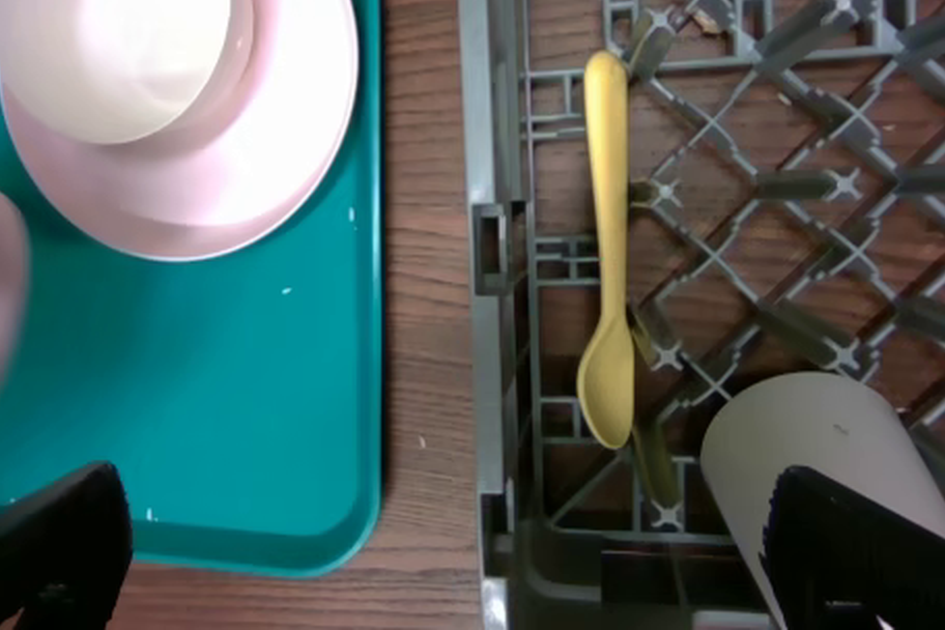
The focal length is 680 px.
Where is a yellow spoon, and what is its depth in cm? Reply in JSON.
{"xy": [606, 378], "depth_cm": 26.0}
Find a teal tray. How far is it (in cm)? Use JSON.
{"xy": [195, 374], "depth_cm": 34.8}
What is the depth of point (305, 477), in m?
0.341
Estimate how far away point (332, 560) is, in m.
0.327
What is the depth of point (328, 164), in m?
0.310
